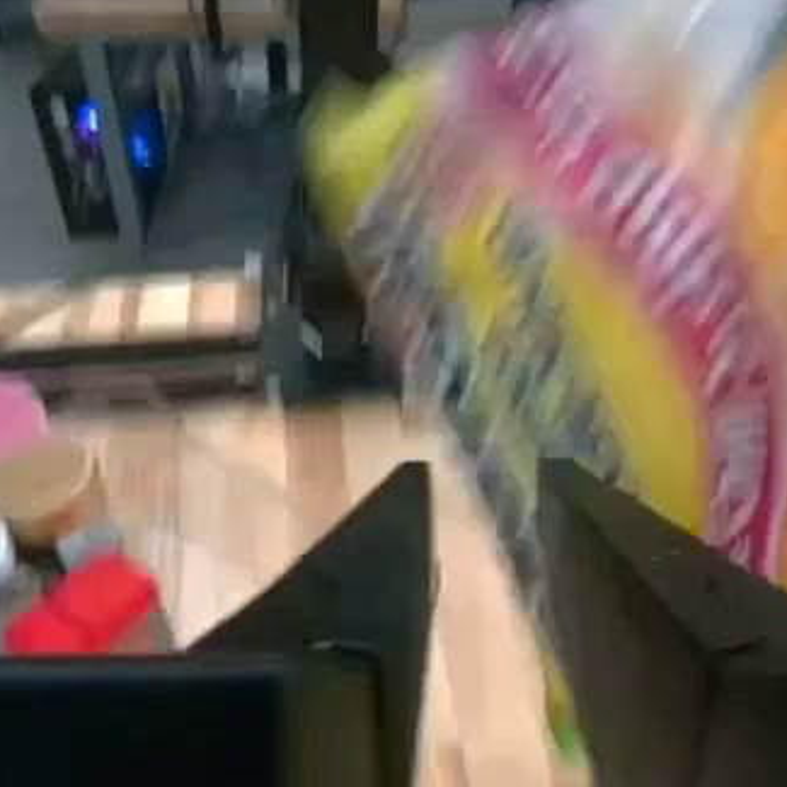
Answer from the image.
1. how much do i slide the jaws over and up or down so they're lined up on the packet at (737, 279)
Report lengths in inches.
1.1 inches right / 1.2 inches up
